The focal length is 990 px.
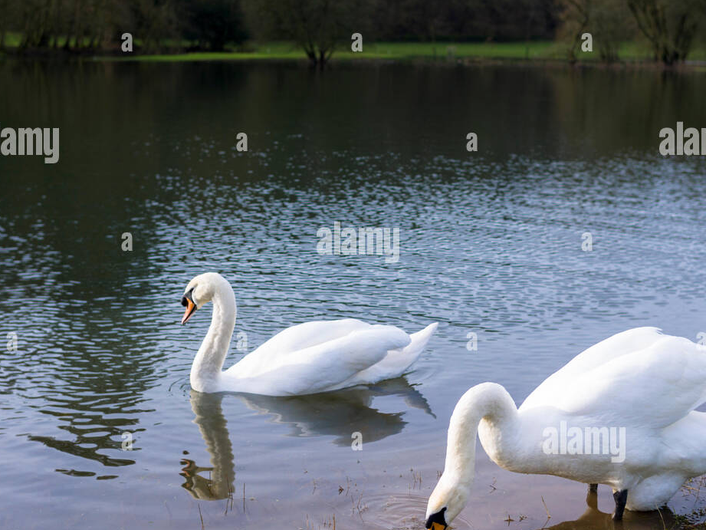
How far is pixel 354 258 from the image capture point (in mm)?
16847

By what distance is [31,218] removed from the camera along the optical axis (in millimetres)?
19860

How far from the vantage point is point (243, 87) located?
56.1 metres

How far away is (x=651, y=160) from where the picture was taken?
1184 inches

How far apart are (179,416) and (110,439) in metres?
0.93

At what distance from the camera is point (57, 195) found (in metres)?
22.5

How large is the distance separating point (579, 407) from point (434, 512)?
1.30m

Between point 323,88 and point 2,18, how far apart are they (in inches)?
1386

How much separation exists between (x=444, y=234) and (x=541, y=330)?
642cm

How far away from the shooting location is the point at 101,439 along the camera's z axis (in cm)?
934

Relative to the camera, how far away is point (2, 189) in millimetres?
23068

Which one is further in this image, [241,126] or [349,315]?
[241,126]

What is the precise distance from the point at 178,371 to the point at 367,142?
22.6 meters

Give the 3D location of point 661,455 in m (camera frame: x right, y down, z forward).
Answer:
(2.28, 1.40, 7.30)

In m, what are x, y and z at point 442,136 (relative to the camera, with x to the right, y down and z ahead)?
(3.16, -4.50, 34.99)

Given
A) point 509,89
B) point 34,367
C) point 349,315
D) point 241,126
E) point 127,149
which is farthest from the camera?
point 509,89

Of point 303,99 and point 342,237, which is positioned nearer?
point 342,237

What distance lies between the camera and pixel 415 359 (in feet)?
37.3

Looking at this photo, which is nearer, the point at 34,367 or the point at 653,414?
the point at 653,414

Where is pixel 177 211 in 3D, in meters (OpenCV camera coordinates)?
(-3.73, -1.14, 21.13)

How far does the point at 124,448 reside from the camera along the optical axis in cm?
918

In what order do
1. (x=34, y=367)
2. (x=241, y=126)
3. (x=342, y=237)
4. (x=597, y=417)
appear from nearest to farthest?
(x=597, y=417) < (x=34, y=367) < (x=342, y=237) < (x=241, y=126)

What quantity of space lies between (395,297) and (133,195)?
404 inches
